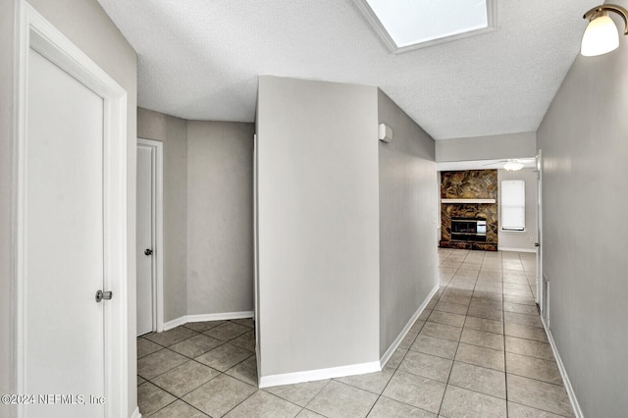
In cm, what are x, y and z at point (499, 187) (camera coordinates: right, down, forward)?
(566, -64, 938)

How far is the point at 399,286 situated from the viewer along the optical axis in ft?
11.0

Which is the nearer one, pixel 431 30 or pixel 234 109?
pixel 431 30

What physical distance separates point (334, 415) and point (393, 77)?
2.59 m

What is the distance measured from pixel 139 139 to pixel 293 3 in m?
2.53

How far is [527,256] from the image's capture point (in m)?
8.41

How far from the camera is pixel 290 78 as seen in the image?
2514mm

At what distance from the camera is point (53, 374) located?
1422mm

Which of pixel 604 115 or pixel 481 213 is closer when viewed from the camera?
pixel 604 115

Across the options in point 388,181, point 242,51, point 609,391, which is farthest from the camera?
point 388,181

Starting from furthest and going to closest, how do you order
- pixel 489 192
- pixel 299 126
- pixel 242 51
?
pixel 489 192
pixel 299 126
pixel 242 51

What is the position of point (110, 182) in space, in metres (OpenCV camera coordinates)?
(-1.21, -0.16, 1.84)

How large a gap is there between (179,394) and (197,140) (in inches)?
109

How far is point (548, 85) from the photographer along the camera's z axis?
2.71m

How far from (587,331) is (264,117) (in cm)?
266

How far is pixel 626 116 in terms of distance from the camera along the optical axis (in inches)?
54.0

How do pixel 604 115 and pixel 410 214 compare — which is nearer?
pixel 604 115

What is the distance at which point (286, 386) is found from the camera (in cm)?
250

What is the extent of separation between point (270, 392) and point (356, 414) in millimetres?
685

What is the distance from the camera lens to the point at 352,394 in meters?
2.39

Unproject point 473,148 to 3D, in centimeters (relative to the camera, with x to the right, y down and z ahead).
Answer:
(250, -95, 484)

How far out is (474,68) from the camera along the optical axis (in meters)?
2.35

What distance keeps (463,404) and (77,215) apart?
9.20 ft
